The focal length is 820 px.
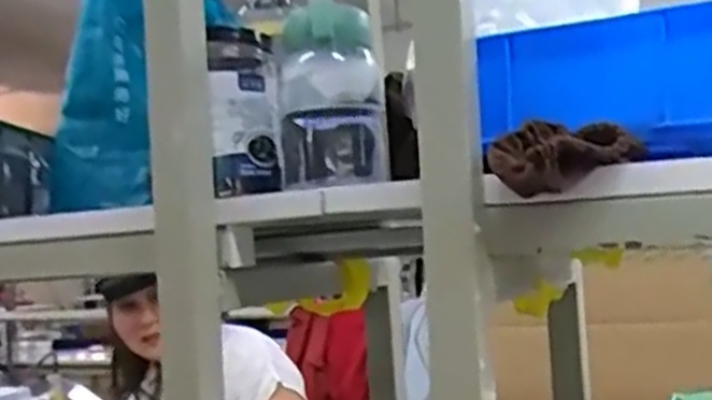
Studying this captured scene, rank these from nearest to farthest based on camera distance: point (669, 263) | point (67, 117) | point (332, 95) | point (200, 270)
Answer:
point (200, 270) → point (332, 95) → point (67, 117) → point (669, 263)

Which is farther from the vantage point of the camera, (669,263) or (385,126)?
(669,263)

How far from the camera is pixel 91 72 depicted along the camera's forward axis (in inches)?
28.82

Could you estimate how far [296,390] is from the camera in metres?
1.523

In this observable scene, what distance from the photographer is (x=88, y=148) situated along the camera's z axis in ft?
2.393

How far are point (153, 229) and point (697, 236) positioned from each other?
34.8cm

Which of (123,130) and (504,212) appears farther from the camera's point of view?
(123,130)

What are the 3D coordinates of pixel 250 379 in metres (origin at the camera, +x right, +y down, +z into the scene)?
(-0.197, 0.334, 1.526)

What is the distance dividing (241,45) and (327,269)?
0.223 m

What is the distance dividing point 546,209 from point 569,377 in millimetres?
317

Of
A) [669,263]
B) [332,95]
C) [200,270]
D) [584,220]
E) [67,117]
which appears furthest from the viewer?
[669,263]

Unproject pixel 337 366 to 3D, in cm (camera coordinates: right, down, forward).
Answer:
(-5.2, 45.9, 226.1)

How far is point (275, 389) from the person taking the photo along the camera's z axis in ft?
4.842

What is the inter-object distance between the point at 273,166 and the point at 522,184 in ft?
0.706

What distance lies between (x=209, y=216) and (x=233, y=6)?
1.058ft

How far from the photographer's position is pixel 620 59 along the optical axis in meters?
0.485

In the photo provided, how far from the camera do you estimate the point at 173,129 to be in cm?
56.7

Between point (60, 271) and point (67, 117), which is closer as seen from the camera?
point (60, 271)

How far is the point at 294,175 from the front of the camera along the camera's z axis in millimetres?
559

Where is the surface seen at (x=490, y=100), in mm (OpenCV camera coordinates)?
(83, -61, 502)

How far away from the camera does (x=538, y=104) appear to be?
0.510 metres

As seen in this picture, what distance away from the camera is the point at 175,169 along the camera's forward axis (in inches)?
22.15

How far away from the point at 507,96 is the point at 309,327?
182.0 centimetres
